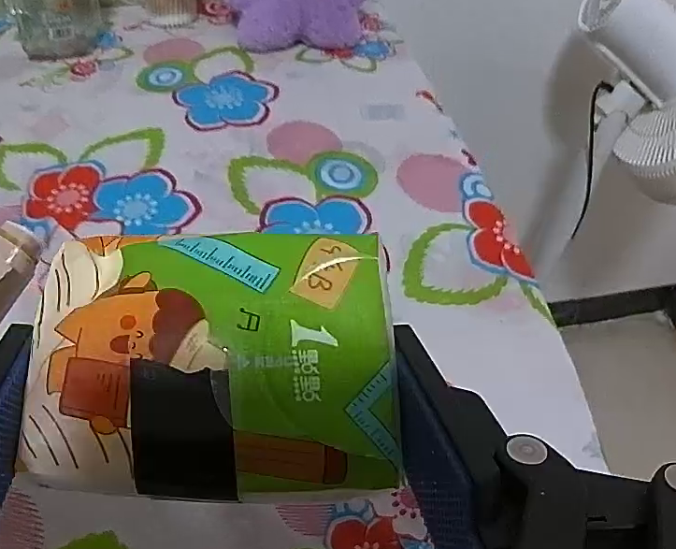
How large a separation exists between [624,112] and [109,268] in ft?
2.191

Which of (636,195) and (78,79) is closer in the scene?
(78,79)

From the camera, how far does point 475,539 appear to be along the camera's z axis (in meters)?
0.073

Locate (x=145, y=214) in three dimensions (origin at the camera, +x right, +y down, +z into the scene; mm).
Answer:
(-116, -35, 335)

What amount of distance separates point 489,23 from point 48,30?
0.531 m

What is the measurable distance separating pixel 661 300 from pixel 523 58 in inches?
33.48

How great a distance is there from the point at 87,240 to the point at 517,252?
0.284 m

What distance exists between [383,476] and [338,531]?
0.462 feet

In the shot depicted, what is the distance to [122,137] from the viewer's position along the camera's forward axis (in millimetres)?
389

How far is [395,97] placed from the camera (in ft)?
1.495

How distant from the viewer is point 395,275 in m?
0.320

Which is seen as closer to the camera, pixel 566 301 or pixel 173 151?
pixel 173 151

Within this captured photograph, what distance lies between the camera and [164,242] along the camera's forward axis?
0.113 metres

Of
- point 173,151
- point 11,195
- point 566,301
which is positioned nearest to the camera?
point 11,195

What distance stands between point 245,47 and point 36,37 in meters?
0.198

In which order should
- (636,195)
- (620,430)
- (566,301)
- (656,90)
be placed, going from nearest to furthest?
(656,90), (636,195), (620,430), (566,301)

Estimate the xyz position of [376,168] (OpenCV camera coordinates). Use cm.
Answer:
(2.7, -7.1, 38.7)

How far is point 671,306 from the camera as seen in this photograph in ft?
4.153

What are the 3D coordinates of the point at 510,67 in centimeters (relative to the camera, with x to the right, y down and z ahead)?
(24.7, -26.8, 72.9)

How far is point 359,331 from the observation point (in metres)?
0.107

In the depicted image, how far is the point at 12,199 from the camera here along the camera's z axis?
1.086 feet

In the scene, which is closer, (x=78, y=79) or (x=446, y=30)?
(x=78, y=79)

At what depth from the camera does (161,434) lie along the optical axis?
9.2 cm
